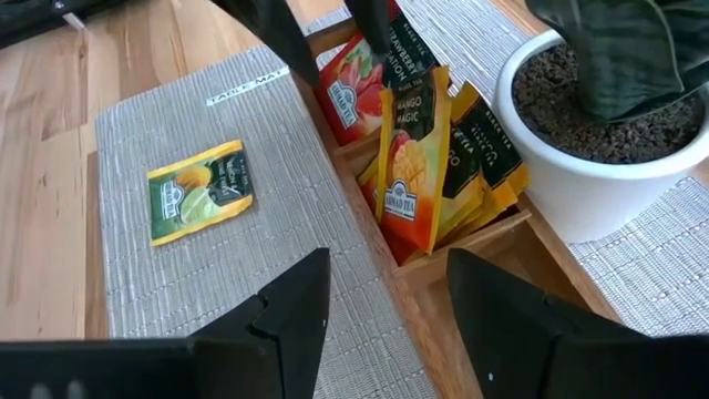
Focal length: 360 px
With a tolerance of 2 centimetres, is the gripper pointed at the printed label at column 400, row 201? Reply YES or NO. YES
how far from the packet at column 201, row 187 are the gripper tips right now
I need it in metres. approx. 0.200 metres
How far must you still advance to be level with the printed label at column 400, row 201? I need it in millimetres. approx. 65 millimetres
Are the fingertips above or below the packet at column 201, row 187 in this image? below
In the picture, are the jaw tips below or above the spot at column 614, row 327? above
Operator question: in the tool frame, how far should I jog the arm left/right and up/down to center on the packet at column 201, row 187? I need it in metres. left: 0.128 metres, down: 0.028 metres
